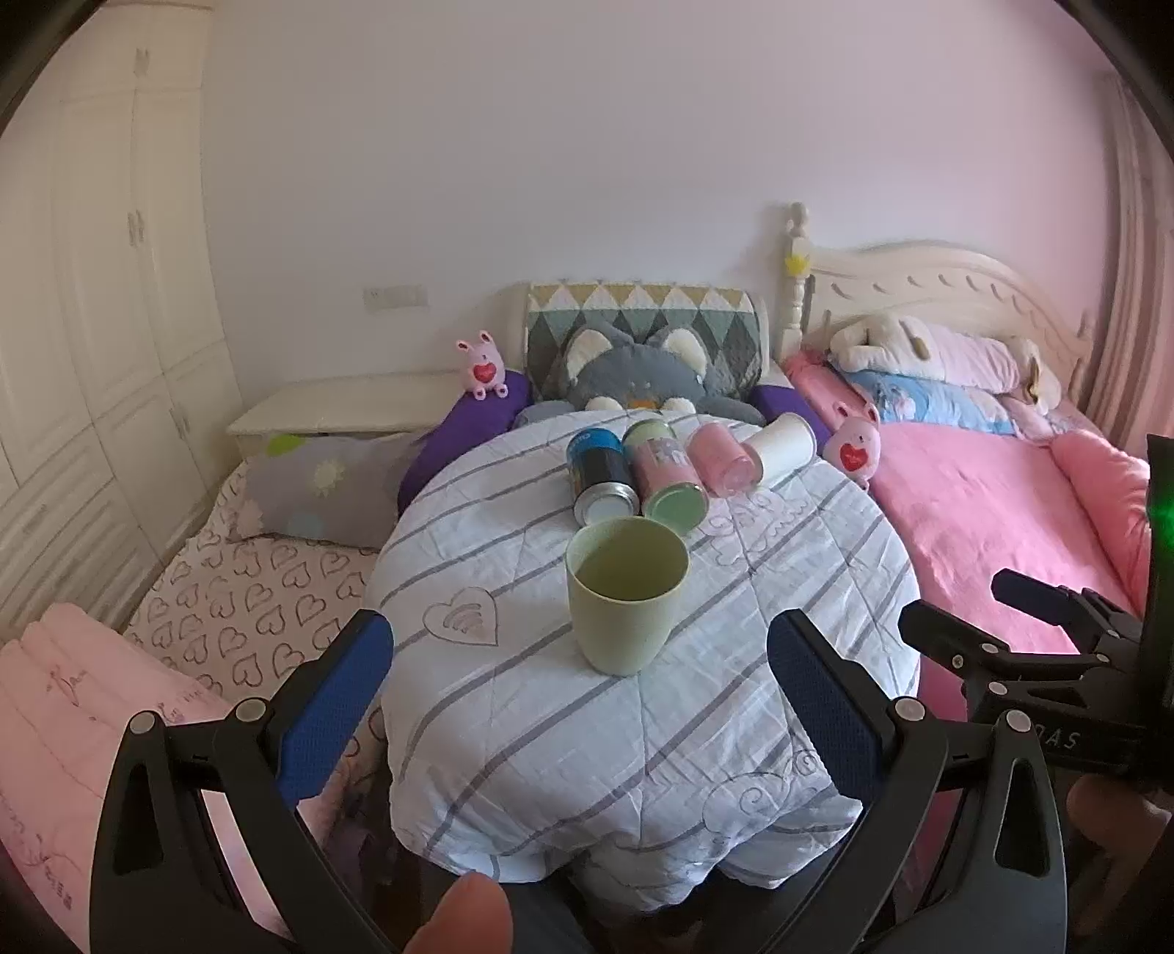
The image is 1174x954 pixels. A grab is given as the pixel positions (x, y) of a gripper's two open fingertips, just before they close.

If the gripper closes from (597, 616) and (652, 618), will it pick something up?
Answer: No

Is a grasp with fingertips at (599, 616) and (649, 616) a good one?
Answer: No

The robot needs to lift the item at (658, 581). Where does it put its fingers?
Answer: [[559, 578], [693, 587]]

